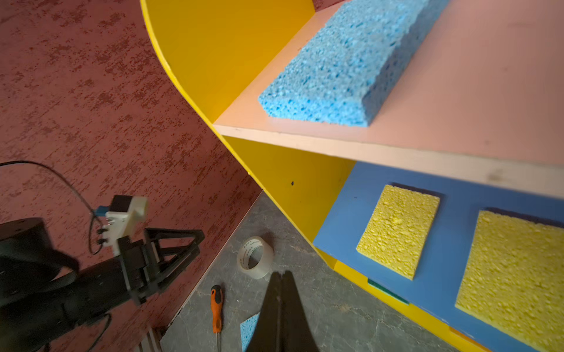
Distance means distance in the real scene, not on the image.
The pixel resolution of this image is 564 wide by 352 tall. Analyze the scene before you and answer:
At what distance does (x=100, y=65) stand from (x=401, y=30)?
56.4cm

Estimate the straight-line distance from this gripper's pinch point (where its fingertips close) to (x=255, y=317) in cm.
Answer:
45.5

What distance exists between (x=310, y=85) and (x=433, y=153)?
6.9 centimetres

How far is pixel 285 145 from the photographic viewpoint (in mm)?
134

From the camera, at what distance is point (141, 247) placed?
0.842ft

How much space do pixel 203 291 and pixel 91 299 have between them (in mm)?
416

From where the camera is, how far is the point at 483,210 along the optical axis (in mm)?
256

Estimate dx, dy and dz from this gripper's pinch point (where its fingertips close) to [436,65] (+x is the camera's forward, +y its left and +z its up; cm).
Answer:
(0.2, -7.8, 9.8)

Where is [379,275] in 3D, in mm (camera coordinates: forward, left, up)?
(282, -144, -140)

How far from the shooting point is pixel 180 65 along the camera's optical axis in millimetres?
166

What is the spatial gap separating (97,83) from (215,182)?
36.1 centimetres

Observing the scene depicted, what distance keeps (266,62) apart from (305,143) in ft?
0.478

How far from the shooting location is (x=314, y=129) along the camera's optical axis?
0.371 ft

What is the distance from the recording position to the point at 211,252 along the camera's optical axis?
0.696 m

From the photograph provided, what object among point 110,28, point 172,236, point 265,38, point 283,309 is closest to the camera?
point 283,309

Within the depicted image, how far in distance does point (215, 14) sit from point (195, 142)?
1.499 feet

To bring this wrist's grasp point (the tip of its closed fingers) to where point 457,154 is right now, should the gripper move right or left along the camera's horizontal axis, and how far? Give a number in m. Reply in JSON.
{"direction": "right", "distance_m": 0.062}

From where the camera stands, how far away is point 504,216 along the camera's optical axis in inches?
9.56

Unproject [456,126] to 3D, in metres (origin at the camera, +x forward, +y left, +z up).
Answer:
(0.073, -0.065, 0.015)

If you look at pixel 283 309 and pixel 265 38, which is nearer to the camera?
pixel 283 309

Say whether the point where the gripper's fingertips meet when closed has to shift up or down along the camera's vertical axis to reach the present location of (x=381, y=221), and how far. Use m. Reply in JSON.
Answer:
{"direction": "down", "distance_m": 0.023}

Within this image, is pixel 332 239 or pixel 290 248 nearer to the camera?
pixel 332 239

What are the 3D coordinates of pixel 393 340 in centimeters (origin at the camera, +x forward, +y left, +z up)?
(33.9, -19.7, -27.3)

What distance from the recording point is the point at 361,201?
364 mm

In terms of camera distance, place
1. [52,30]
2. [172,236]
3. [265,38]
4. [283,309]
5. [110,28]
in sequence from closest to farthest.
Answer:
[283,309] → [265,38] → [172,236] → [52,30] → [110,28]

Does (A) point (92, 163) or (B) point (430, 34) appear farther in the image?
(A) point (92, 163)

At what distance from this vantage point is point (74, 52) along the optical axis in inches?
15.50
